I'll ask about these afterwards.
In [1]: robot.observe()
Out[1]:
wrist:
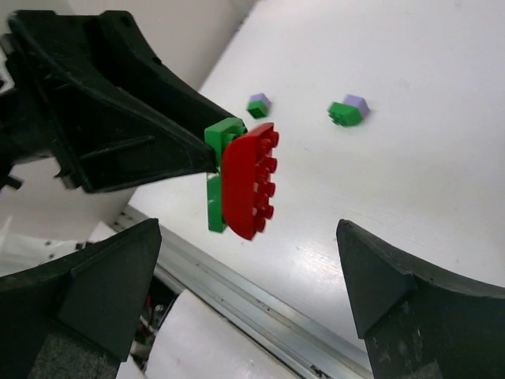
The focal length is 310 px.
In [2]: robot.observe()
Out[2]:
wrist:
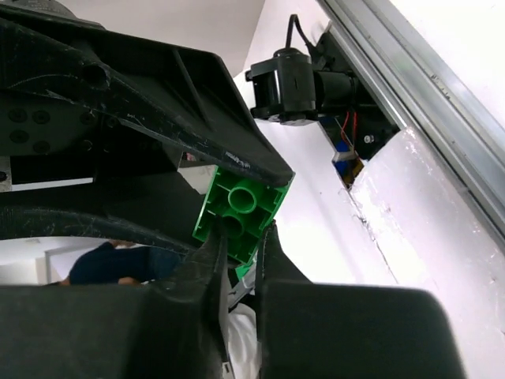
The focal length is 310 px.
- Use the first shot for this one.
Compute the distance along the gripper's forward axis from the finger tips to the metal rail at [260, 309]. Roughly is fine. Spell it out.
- Seventy-three millimetres
